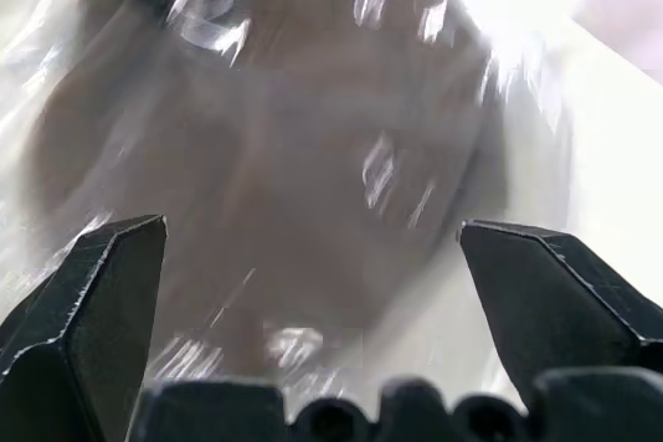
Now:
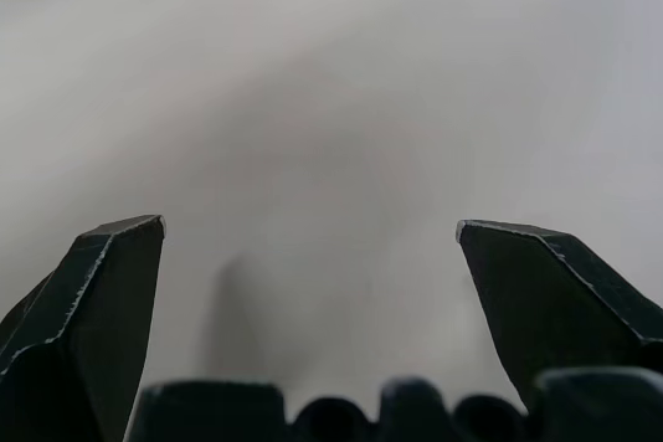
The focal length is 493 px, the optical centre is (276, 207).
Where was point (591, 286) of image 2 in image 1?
on the gripper
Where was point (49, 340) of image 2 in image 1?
on the gripper
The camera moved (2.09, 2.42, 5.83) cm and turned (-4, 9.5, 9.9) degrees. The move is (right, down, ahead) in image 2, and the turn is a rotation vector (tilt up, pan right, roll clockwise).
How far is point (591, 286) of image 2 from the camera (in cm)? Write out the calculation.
Same point in image 1: it moves with the camera, so can't triangulate
Depth by eye ~ 6.4 cm
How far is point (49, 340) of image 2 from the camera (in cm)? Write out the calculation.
Same point in image 1: it moves with the camera, so can't triangulate
Depth by eye ~ 5.6 cm
